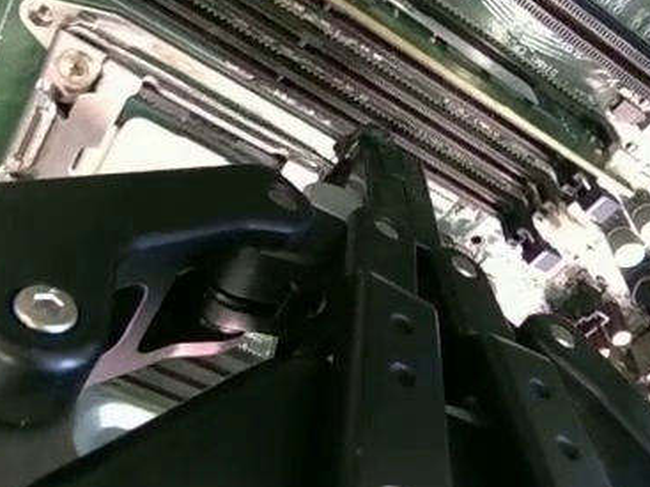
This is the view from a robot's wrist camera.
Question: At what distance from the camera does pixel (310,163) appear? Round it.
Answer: About 7 inches

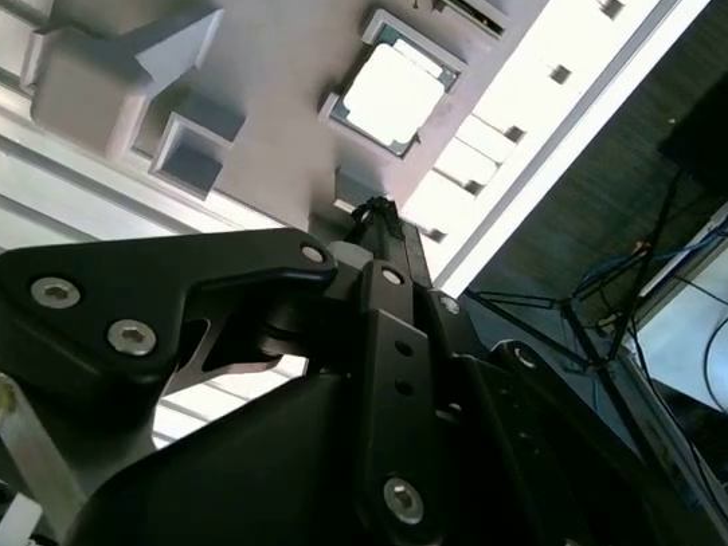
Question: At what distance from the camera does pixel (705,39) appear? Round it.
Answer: About 42 inches

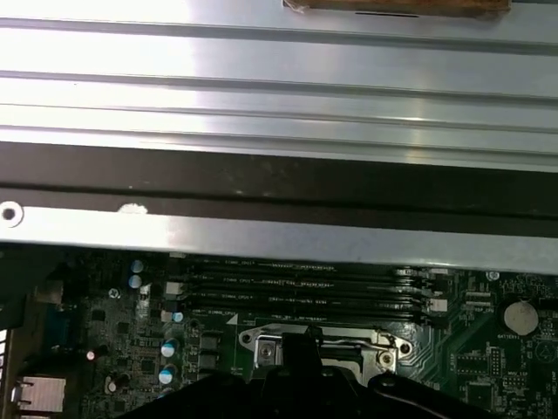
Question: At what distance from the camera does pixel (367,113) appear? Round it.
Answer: About 10 inches

